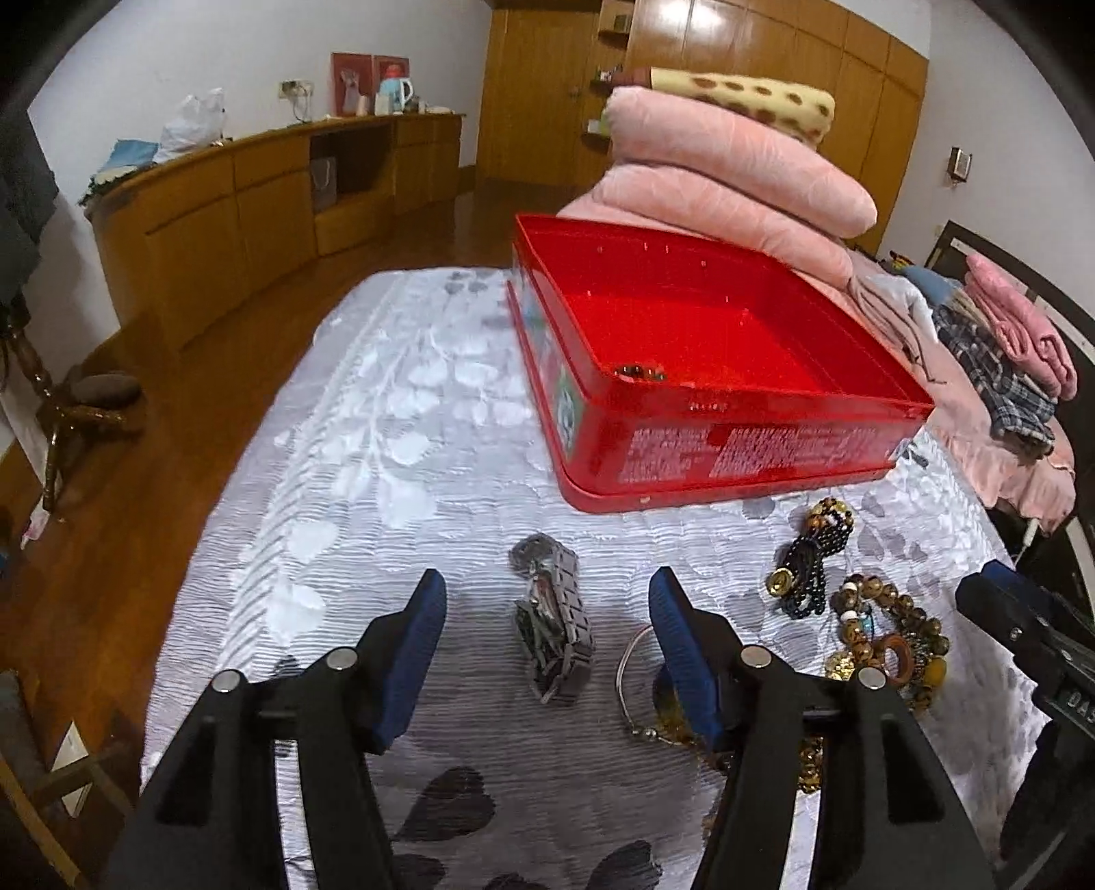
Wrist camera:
**Question:** Determine the vector, in centimeters, from the camera's origin to the metal watch, with components along x forward, y left, z up.
**Answer:** (12.4, -0.2, -5.0)

